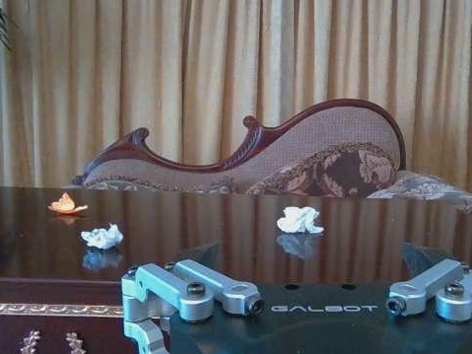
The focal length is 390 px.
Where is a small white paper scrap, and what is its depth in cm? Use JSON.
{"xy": [101, 238], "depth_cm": 46.9}
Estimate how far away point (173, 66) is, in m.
2.435
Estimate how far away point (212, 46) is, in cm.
246.4
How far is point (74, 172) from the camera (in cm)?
251.3
